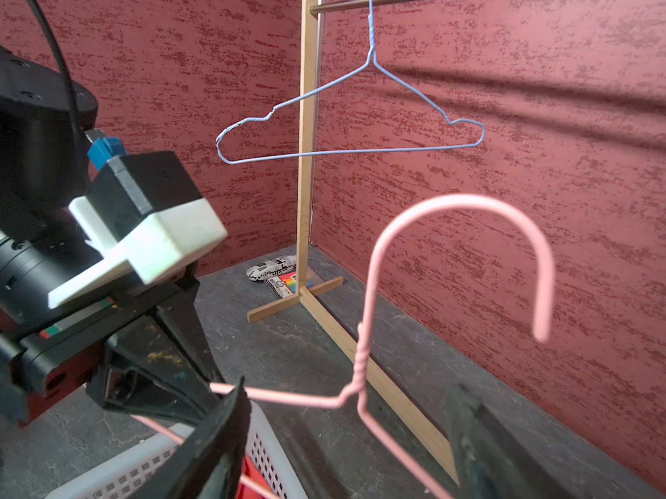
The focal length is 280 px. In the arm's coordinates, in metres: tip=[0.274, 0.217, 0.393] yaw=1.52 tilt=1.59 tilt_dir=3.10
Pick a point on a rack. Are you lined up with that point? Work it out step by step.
Rack: at (423, 428)
Where the gripper would land if it went straight down: below the image
Error right in the image ≈ 0.160 m
Error up in the image ≈ 0.227 m
Image right, in the arm's axes = (cos(yaw), sin(yaw)) = (cos(1.52), sin(1.52)) = (0.051, 0.999)
Image up, in the arm's axes = (-sin(yaw), cos(yaw)) = (-0.999, 0.051)
Move = error right · image right + error up · image up = 0.160 · (0.051, 0.999) + 0.227 · (-0.999, 0.051) = (-0.219, 0.171) m
Target = tip + move = (0.274, 0.217) + (-0.219, 0.171) = (0.055, 0.388) m
Distance to move = √((-0.219)² + 0.171²) = 0.278 m
Lined up (within 0.02 m)? 0.278 ≥ 0.02, so no
